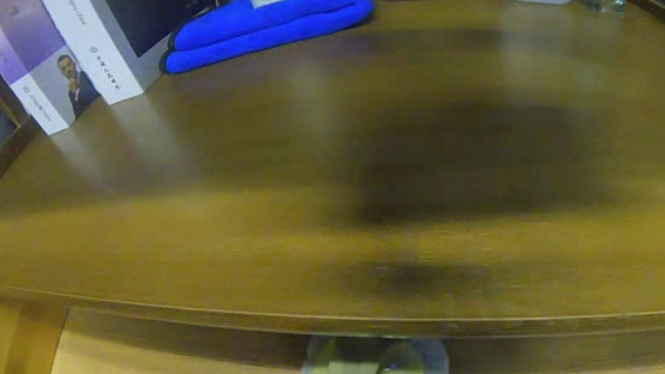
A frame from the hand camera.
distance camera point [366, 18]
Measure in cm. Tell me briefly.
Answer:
Maybe 24.3 cm.
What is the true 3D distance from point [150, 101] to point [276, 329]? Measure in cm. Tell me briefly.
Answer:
About 18.8 cm, straight-line.
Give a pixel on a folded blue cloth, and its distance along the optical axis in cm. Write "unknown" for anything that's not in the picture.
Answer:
[273, 17], 22.1 cm
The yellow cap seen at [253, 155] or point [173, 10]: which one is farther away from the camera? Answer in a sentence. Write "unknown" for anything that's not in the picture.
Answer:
unknown
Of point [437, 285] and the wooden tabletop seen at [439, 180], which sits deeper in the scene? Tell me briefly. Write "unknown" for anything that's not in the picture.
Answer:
The wooden tabletop seen at [439, 180].
